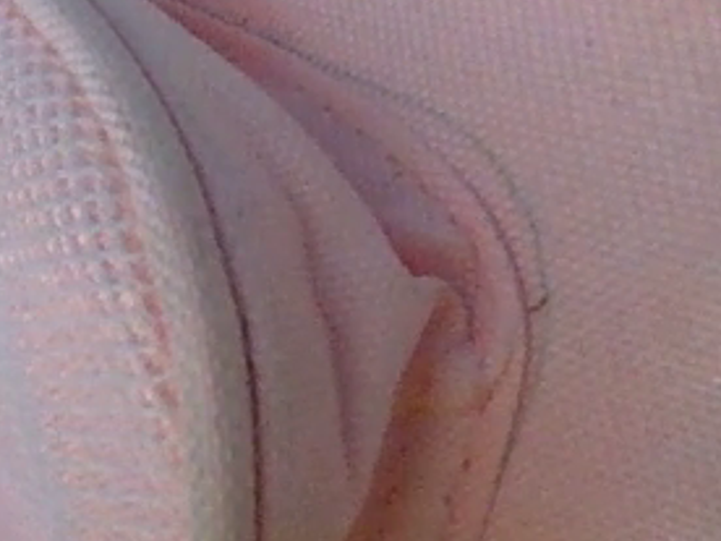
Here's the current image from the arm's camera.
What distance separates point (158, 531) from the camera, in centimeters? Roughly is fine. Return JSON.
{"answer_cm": 7}
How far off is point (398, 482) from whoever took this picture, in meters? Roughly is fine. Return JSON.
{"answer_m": 0.09}
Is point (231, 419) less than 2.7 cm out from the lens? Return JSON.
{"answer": false}
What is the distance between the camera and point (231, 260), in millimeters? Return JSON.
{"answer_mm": 71}
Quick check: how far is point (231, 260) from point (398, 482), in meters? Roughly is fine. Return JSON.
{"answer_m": 0.03}
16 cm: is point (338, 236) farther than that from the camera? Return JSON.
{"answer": false}
